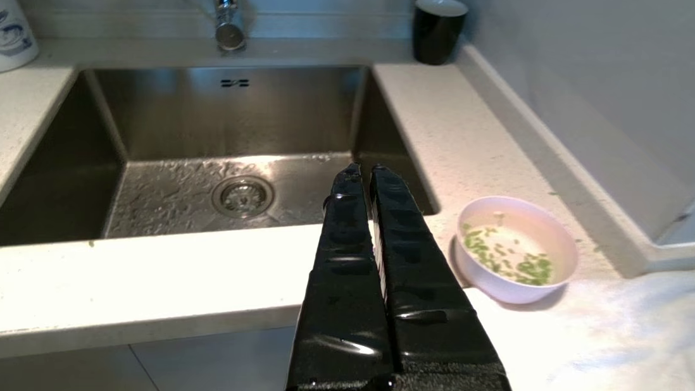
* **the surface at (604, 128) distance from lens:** 18 inches
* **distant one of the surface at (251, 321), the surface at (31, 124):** The surface at (31, 124)
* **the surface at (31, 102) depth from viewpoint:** 22 inches
